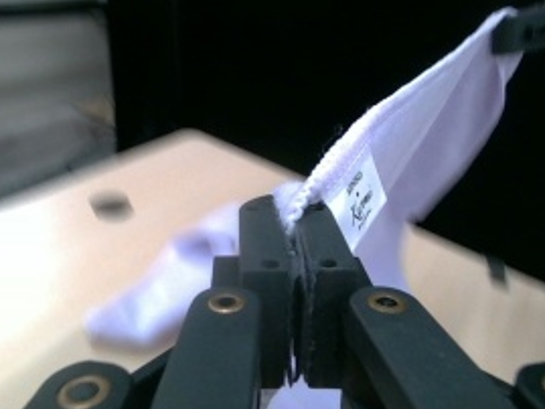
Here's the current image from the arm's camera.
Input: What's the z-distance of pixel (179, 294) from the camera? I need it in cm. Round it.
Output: Pixel (179, 294) sits about 44cm away.
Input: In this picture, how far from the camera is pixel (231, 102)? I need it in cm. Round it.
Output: Roughly 138cm from the viewpoint.
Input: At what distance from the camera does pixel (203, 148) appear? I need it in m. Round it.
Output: That's 0.72m.
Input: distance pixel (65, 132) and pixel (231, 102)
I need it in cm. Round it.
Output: approx 108cm
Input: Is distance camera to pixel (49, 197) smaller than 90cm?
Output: yes
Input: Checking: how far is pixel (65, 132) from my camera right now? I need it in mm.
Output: It's roughly 2029mm from the lens.
